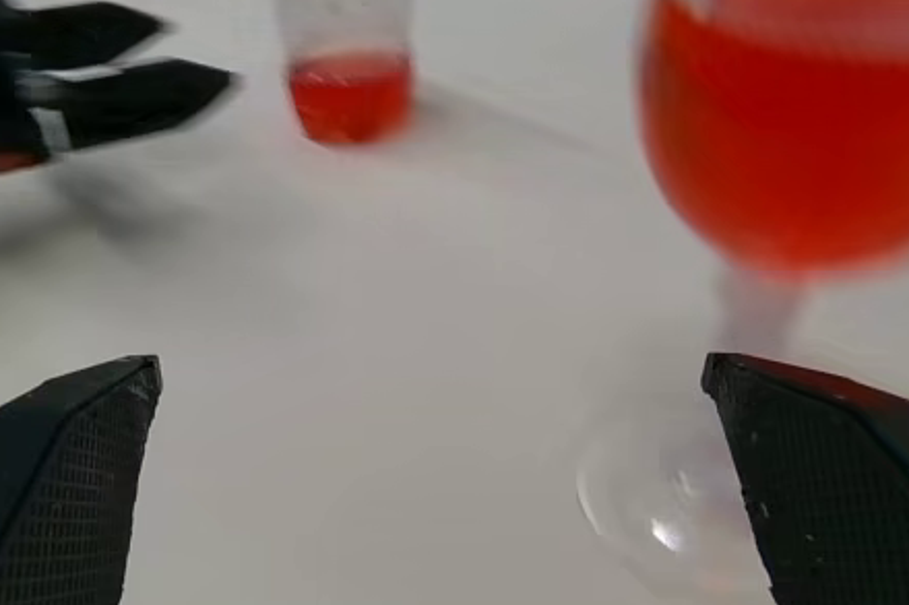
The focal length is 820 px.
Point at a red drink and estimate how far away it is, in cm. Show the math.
Position in the image: (354, 96)
Opposite edges: (294, 98), (410, 98)
Size in pixels = 410 - 294 = 116 px
Physical size ≈ 5.5 cm
Distance from the camera = focal length · physical size / size in pixels = 820 · 5.5 / 116 = 38.9 cm
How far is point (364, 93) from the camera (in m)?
0.374
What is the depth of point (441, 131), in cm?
41.5
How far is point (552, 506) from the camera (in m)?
0.233
